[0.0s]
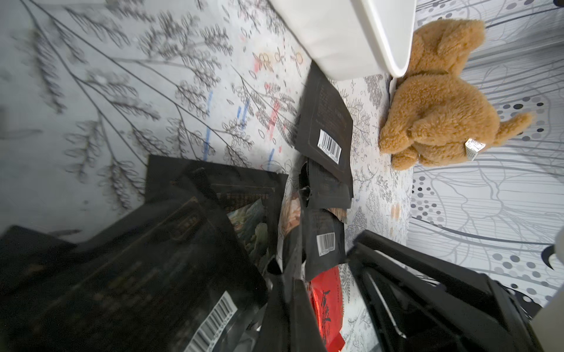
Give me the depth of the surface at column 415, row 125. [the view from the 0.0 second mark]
0.297 meters
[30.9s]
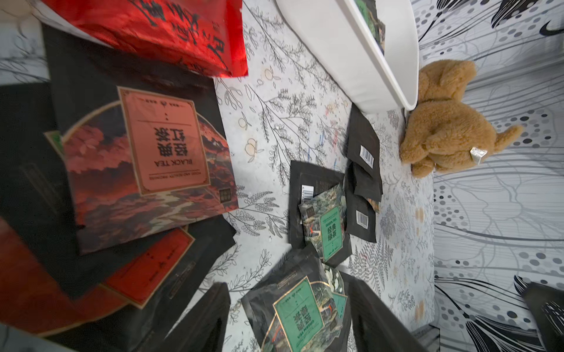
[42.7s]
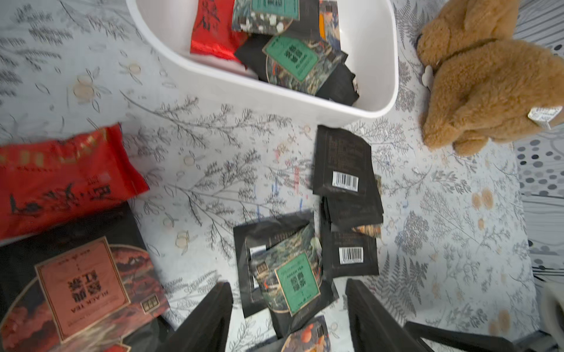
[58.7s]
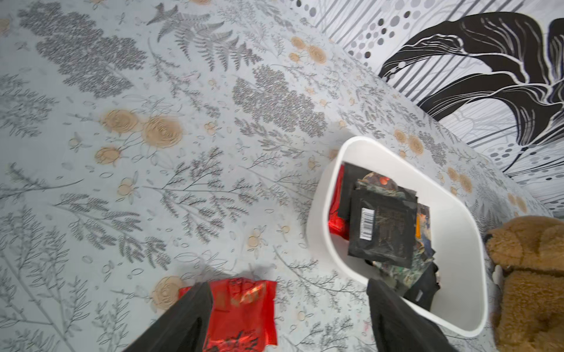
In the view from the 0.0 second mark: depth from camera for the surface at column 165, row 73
0.095 meters
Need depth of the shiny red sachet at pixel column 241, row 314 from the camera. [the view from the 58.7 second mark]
0.183 meters
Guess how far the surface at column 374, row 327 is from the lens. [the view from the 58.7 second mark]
0.089 meters
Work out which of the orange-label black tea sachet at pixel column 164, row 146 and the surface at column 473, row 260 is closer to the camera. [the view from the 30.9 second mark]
the orange-label black tea sachet at pixel column 164, row 146
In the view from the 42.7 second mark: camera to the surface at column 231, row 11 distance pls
0.204 meters
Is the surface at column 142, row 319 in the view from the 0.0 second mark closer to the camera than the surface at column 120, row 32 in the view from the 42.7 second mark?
yes
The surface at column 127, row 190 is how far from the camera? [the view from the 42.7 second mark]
0.150 meters
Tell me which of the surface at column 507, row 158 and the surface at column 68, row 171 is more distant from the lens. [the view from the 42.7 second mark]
the surface at column 507, row 158
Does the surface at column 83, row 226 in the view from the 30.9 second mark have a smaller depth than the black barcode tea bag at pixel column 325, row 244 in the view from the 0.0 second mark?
yes
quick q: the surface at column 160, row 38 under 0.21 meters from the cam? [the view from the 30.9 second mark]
yes
